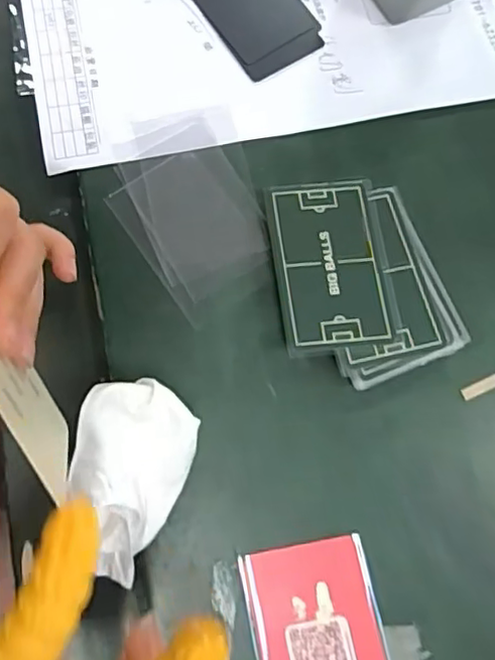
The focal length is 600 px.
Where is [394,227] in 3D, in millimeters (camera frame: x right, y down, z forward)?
(76, -57, 330)

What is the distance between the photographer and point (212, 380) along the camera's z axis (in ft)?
1.05

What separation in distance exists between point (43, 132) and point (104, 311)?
0.350 ft

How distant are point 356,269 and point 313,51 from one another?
0.14 metres

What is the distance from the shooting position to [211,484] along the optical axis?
31.5 cm

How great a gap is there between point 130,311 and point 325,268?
0.339ft

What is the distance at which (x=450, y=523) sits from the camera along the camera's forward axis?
1.087 feet

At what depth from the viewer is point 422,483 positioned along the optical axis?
0.33 meters

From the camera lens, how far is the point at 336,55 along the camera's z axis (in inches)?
13.85

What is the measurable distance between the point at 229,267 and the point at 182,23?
0.15 metres

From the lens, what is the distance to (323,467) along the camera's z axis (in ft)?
1.06

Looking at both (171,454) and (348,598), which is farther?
(348,598)

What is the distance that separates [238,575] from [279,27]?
295mm

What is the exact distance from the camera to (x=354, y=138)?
0.35 m

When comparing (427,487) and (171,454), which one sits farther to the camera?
(427,487)

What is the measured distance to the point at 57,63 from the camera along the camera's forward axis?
1.025ft

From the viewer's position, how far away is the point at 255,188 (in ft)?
1.10

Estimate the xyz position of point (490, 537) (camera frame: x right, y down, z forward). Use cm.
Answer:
(10.8, 8.9, 33.5)

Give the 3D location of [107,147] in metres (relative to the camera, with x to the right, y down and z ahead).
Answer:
(-0.079, -0.102, 0.320)

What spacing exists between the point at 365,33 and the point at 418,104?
5.6 cm
